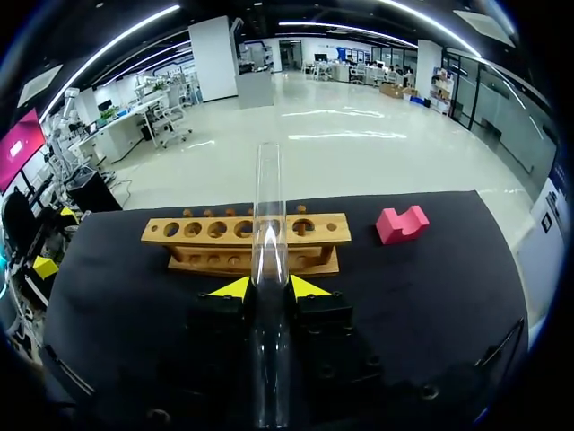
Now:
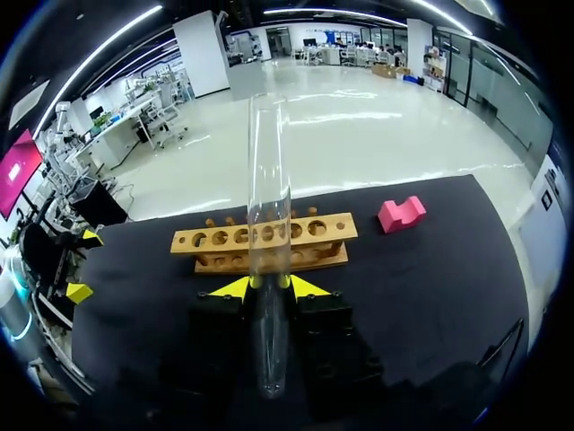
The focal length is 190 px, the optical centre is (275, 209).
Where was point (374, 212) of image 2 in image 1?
[371, 221]
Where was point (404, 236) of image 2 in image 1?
[404, 249]
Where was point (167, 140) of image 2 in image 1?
[170, 140]
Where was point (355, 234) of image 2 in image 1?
[348, 238]
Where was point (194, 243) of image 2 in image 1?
[166, 233]
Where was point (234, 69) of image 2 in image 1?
[244, 77]
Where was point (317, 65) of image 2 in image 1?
[327, 80]
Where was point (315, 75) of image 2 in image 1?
[323, 91]
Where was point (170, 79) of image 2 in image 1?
[180, 80]
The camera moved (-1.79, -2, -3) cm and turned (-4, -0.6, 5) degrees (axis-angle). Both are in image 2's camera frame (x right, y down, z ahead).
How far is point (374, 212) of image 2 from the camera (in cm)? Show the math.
Match in image 1: (371, 221)
Lens distortion: too large to triangulate
Depth ≈ 31.5 cm
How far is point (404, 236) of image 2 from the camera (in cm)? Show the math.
Match in image 1: (404, 249)
Lens distortion: too large to triangulate
Depth ≈ 27.2 cm
